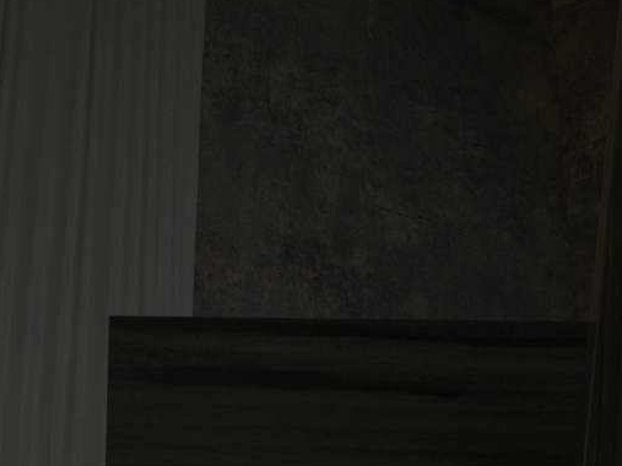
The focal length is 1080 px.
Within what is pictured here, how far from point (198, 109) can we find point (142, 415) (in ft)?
29.0

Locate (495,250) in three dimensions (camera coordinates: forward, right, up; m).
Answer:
(10.31, 1.69, -0.18)

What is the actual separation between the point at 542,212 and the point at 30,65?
506 cm

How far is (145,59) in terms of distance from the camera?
9.07 meters

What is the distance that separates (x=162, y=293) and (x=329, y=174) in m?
2.19

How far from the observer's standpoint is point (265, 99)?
9700mm

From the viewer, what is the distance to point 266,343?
41 cm

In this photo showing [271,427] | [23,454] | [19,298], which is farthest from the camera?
[19,298]

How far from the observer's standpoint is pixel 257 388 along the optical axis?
403mm

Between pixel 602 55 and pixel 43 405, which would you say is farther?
pixel 602 55

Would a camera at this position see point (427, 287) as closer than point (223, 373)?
No

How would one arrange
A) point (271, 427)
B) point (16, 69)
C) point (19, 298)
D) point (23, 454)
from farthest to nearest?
point (16, 69) > point (19, 298) > point (23, 454) > point (271, 427)

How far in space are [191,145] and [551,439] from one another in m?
8.63

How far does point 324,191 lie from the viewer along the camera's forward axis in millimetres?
9602

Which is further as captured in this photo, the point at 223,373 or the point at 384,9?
the point at 384,9

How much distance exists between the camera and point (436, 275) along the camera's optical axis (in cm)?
983

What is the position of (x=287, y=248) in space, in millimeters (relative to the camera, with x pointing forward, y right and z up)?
(9153, -196, -131)

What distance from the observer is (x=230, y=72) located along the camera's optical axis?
31.6 ft

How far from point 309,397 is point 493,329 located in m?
0.07

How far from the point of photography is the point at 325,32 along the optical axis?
34.1 ft

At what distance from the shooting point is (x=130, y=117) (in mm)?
8715

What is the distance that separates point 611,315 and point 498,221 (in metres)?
10.2

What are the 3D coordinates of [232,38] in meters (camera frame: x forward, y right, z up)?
(9.81, -0.69, 1.64)
